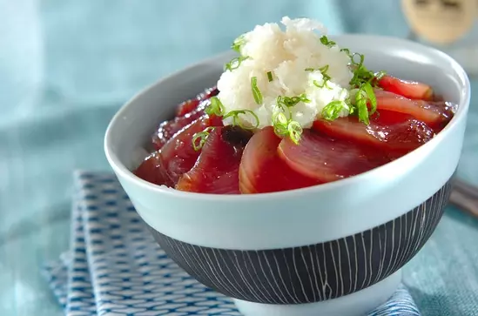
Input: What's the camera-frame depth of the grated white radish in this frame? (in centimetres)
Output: About 40 cm.
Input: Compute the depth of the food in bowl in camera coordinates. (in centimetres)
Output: About 39 cm.
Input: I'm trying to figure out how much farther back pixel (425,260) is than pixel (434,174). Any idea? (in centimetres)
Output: About 8 cm.
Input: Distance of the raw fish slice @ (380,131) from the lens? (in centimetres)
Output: About 39 cm.
